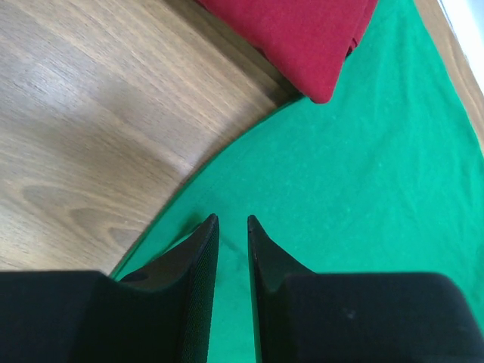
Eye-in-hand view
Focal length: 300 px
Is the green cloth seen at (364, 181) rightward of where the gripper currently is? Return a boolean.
true
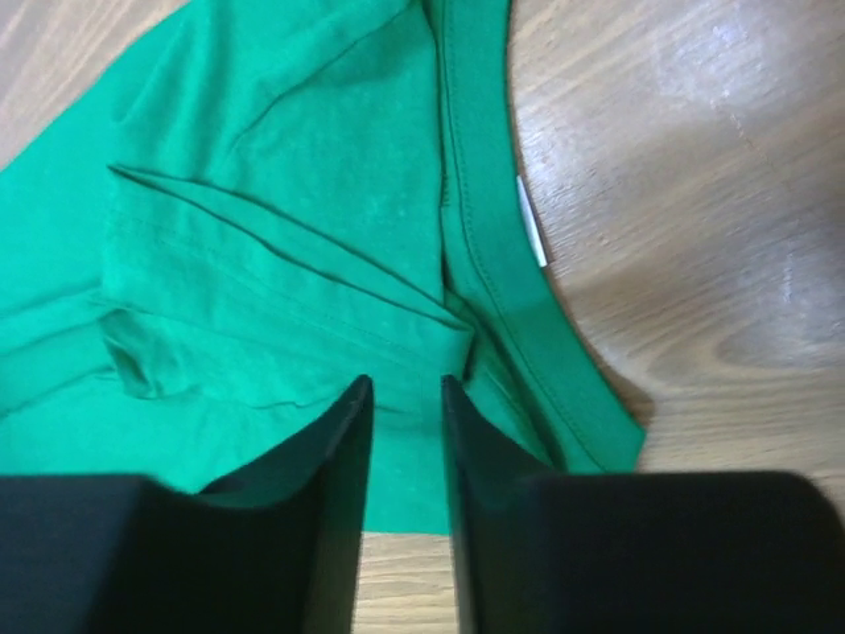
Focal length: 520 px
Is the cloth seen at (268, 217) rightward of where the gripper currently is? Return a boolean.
false
